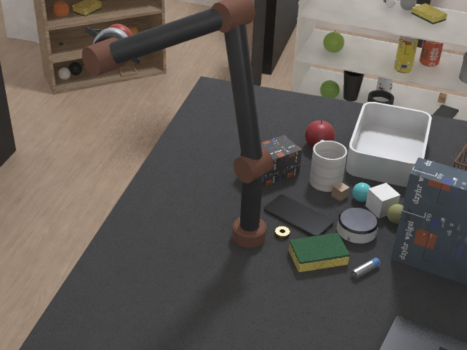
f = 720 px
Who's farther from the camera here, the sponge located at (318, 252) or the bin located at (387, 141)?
bin
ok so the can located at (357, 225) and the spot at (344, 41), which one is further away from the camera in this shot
spot at (344, 41)
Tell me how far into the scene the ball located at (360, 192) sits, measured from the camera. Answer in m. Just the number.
1.59
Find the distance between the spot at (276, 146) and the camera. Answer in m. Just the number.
1.66
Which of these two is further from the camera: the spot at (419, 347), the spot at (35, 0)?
spot at (35, 0)
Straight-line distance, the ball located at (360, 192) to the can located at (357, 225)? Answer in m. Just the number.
0.12
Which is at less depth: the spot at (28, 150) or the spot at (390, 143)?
spot at (390, 143)
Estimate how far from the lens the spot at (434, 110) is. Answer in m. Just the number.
2.71
